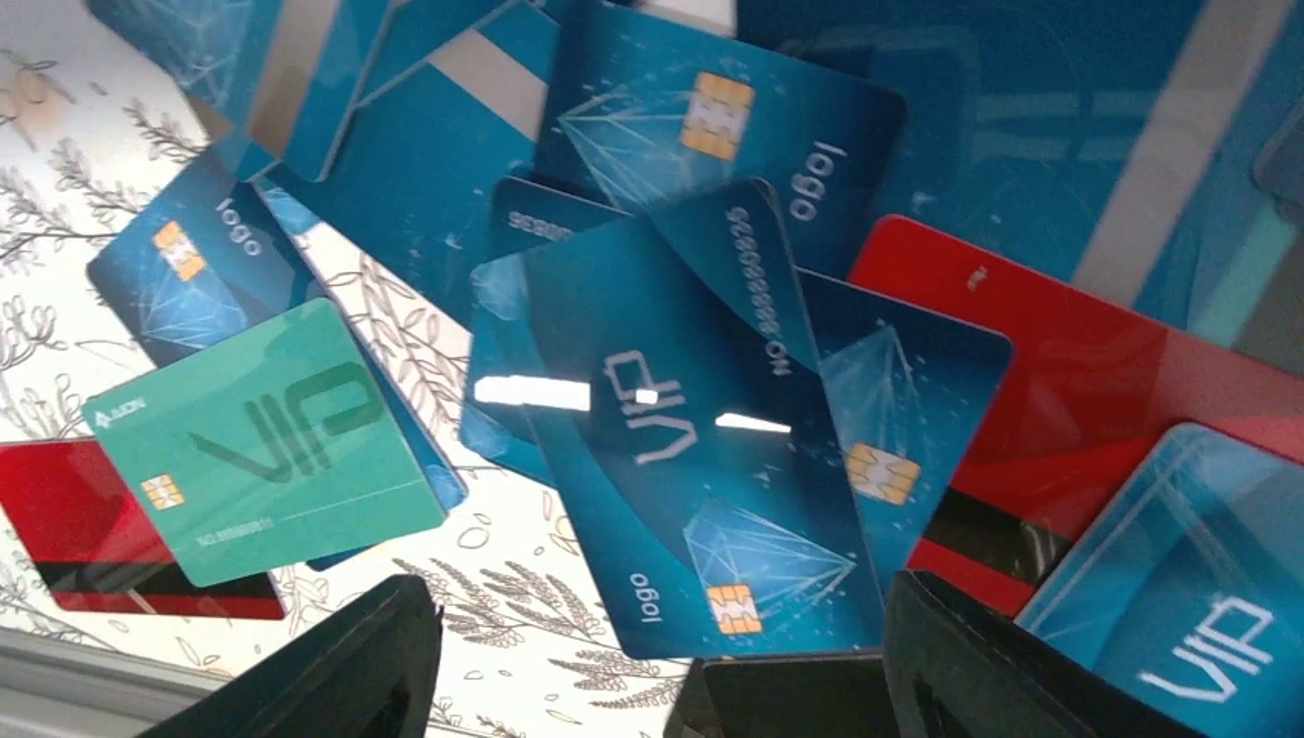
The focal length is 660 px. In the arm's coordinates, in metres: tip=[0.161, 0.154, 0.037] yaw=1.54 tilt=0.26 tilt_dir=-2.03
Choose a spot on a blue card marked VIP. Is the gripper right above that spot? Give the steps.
Blue card marked VIP: pixel (677, 445)
Going straight down, the gripper lands at: (705, 514)
Offset right in the picture ≈ -0.005 m
Offset up in the picture ≈ 0.013 m
Picture right, in the arm's axes = (cos(yaw), sin(yaw)) = (cos(1.54), sin(1.54)) = (0.031, 1.000)
Picture up, in the arm's axes = (-sin(yaw), cos(yaw)) = (-1.000, 0.031)
Move = offset right * picture right + offset up * picture up = -0.005 * (0.031, 1.000) + 0.013 * (-1.000, 0.031) = (-0.013, -0.005) m
Goal = tip + move = (0.161, 0.154) + (-0.013, -0.005) = (0.148, 0.149) m
Length of the move = sqrt((-0.013)^2 + (-0.005)^2) = 0.014 m
Lined up (within 0.02 m)? 0.014 < 0.02, so yes
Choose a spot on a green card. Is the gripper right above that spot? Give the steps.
Green card: pixel (271, 438)
Going straight down, the gripper lands at: (705, 514)
Offset right in the picture ≈ -0.099 m
Offset up in the picture ≈ 0.004 m
Picture right, in the arm's axes = (cos(yaw), sin(yaw)) = (cos(1.54), sin(1.54)) = (0.031, 1.000)
Picture up, in the arm's axes = (-sin(yaw), cos(yaw)) = (-1.000, 0.031)
Move = offset right * picture right + offset up * picture up = -0.099 * (0.031, 1.000) + 0.004 * (-1.000, 0.031) = (-0.007, -0.099) m
Goal = tip + move = (0.161, 0.154) + (-0.007, -0.099) = (0.154, 0.055) m
Length of the move = sqrt((-0.007)^2 + (-0.099)^2) = 0.099 m
Lined up (within 0.02 m)? 0.099 >= 0.02, so no
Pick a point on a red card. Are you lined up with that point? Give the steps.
Red card: pixel (77, 531)
Going straight down, the gripper lands at: (705, 514)
Offset right in the picture ≈ -0.174 m
Offset up in the picture ≈ -0.031 m
Picture right, in the arm's axes = (cos(yaw), sin(yaw)) = (cos(1.54), sin(1.54)) = (0.031, 1.000)
Picture up, in the arm's axes = (-sin(yaw), cos(yaw)) = (-1.000, 0.031)
Move = offset right * picture right + offset up * picture up = -0.174 * (0.031, 1.000) + (-0.031) * (-1.000, 0.031) = (0.026, -0.175) m
Goal = tip + move = (0.161, 0.154) + (0.026, -0.175) = (0.187, -0.021) m
Length of the move = sqrt(0.026^2 + (-0.175)^2) = 0.177 m
Lined up (within 0.02 m)? 0.177 >= 0.02, so no
